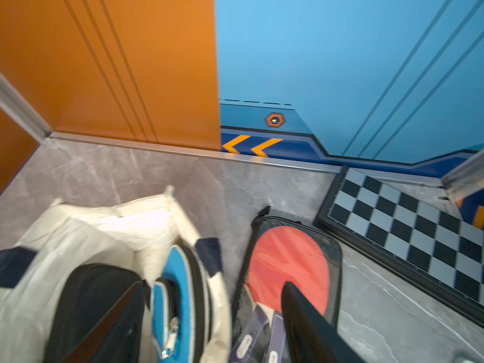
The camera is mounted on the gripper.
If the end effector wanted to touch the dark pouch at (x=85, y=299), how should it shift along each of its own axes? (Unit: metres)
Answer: It's 0.180 metres to the left, 0.181 metres down and 0.120 metres forward in the gripper's frame.
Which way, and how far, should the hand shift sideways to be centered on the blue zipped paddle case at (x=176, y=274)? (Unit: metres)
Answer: Around 0.054 metres to the left.
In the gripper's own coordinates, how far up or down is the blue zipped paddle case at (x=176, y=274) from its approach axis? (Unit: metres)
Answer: It's 0.157 metres down in the gripper's frame.
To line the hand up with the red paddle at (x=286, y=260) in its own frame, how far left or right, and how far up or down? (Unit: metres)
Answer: The alignment correction needed for the red paddle at (x=286, y=260) in the gripper frame is 0.143 metres to the right and 0.227 metres down.
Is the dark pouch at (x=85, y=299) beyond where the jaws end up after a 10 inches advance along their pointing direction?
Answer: no
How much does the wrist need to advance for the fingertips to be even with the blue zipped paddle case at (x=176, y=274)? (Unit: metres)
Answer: 0.140 metres along the approach axis.
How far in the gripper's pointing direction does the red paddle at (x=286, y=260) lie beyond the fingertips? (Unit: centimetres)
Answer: Around 22.9 centimetres to go.
